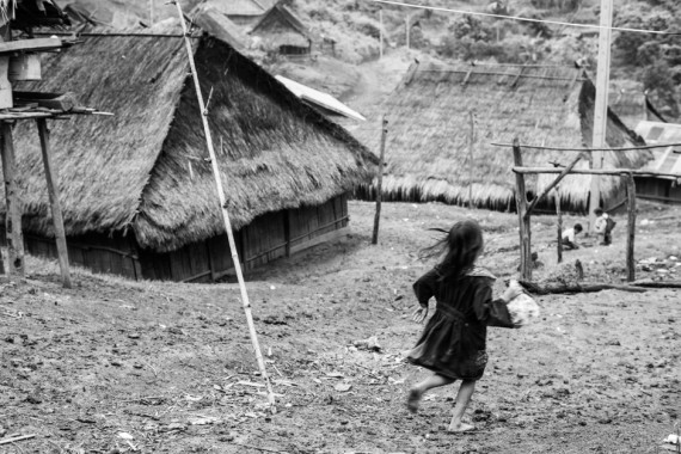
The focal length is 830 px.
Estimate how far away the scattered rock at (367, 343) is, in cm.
809.8
